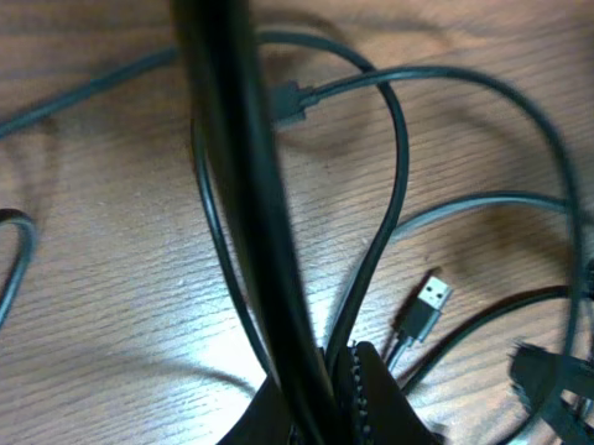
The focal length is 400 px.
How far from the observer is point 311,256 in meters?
0.179

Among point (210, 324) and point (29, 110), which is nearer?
point (29, 110)

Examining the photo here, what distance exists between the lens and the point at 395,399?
0.214 feet

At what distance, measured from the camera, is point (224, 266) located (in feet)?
0.561

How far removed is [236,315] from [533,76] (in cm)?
18.0

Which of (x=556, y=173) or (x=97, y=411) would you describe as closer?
(x=97, y=411)

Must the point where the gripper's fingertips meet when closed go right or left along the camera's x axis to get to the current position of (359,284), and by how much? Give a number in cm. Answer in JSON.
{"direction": "right", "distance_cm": 2.2}

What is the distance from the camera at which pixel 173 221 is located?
0.540 ft

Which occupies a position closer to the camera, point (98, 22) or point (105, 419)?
point (98, 22)

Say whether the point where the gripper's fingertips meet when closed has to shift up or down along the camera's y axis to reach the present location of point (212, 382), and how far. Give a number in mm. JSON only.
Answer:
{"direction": "down", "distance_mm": 36}

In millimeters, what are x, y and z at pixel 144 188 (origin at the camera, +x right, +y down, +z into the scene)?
(-59, -13, 161)

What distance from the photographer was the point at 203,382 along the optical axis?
0.179 meters

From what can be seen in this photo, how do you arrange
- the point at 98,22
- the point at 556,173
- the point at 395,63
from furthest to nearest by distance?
the point at 556,173 → the point at 395,63 → the point at 98,22

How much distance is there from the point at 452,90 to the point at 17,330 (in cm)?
20.4

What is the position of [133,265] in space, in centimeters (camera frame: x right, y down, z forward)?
(-6.4, 1.7, 16.5)

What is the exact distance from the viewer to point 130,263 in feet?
0.539

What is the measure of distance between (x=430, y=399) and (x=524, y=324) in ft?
0.217

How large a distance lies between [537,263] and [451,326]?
59 mm

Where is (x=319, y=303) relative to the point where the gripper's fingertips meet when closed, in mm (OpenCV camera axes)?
(3, 3, 88)

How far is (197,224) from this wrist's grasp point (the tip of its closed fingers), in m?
0.092

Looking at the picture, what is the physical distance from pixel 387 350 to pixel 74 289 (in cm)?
13.9

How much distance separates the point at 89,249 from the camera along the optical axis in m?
0.161

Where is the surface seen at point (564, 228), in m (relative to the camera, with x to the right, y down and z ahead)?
(0.144, 0.003, 0.204)

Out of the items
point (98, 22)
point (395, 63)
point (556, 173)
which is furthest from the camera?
point (556, 173)

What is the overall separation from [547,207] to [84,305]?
0.221 meters

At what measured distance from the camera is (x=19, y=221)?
15.4 cm

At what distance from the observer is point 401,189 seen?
181mm
